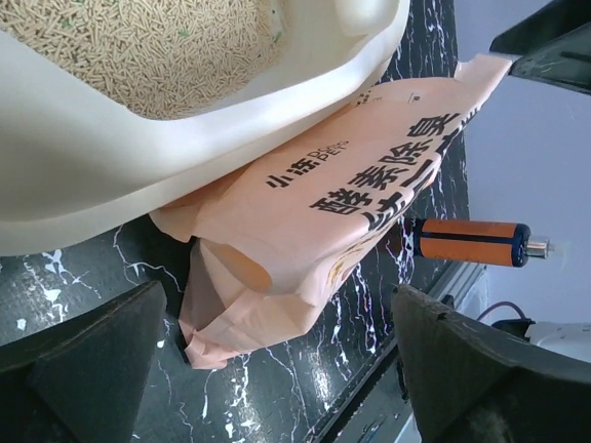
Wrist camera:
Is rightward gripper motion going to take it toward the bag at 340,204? Yes.
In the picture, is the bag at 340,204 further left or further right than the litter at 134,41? Right.
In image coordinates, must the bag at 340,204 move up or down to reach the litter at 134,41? Up.
